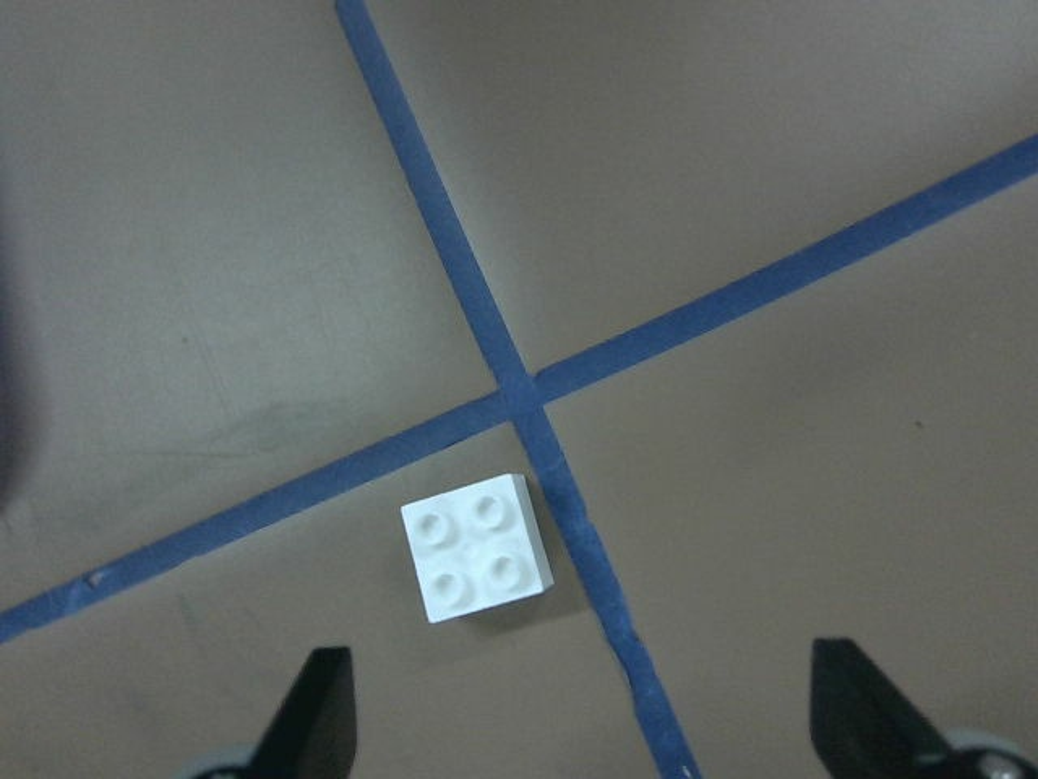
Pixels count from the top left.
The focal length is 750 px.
Is the block's width under 0.016 m?
No.

How far back from the lens is the block?
0.197 m.

